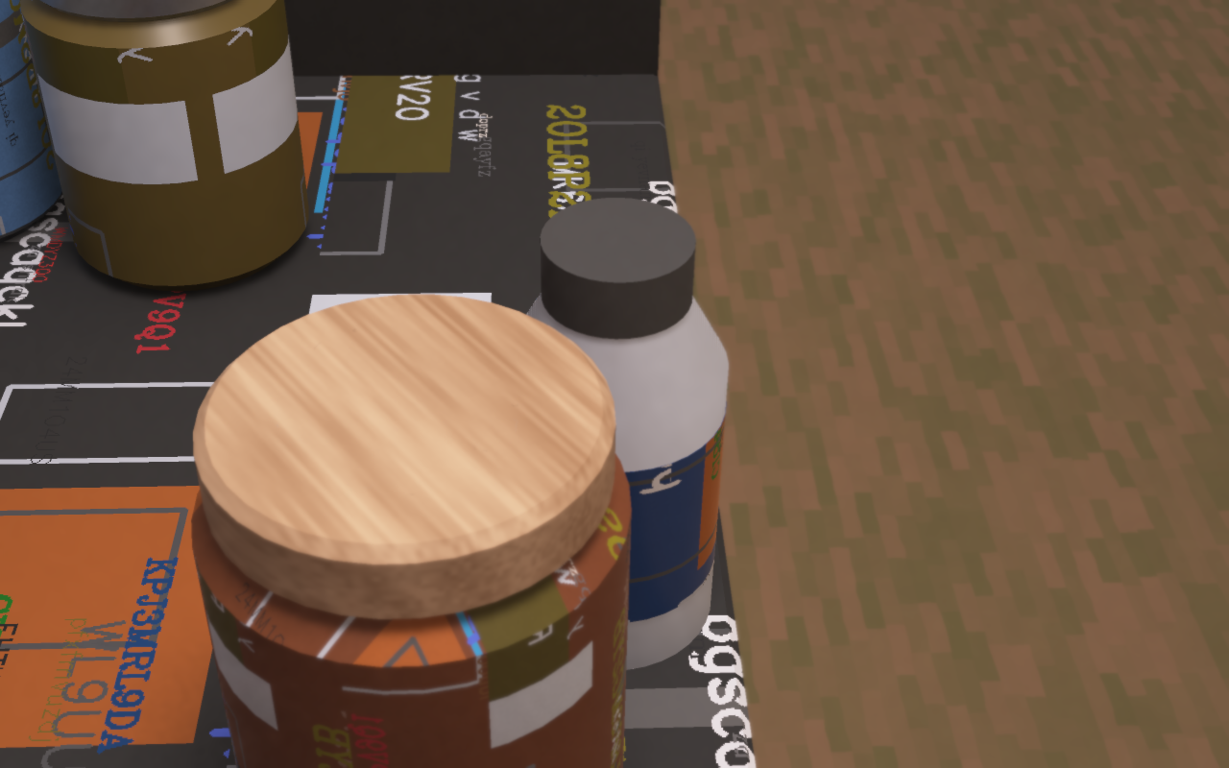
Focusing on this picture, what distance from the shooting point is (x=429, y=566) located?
0.225m

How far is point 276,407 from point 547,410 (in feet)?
0.138

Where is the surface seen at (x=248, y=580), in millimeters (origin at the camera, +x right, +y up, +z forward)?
(-55, -30, 240)

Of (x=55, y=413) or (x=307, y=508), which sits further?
(x=55, y=413)

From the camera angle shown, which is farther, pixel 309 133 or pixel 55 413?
pixel 309 133

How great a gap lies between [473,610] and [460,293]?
0.771 feet

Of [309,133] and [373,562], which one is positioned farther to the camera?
[309,133]

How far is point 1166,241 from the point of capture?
6.246 feet

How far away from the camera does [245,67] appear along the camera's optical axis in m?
0.424

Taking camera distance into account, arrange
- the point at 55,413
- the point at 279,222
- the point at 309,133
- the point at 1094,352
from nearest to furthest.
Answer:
the point at 55,413
the point at 279,222
the point at 309,133
the point at 1094,352

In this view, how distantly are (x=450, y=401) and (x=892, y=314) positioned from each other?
156.5 cm

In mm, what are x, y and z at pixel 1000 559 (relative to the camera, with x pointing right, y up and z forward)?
(355, -162, 1473)

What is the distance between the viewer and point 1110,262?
73.46 inches

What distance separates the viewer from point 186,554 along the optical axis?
1.232 feet

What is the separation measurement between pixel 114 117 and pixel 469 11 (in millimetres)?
288

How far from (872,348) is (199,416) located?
1.517 metres

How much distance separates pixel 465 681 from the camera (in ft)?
0.777

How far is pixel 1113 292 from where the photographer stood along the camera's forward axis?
1818 mm

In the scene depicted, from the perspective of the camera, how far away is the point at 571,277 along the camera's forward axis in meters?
0.298

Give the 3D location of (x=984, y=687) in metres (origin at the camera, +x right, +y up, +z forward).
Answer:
(0.313, -0.257, 1.350)

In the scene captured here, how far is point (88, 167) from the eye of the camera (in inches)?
17.02

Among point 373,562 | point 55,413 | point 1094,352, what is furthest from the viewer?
point 1094,352
